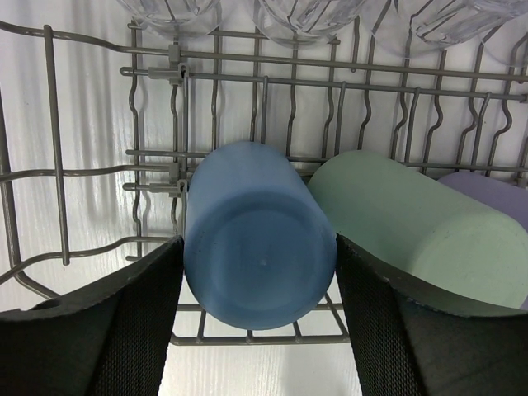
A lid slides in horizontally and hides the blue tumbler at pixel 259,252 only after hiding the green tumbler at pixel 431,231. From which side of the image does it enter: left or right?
right

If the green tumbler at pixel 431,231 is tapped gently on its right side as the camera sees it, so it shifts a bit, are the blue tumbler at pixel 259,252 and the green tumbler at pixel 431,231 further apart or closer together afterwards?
closer together

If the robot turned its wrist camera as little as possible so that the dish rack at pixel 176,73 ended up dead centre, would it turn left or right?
left

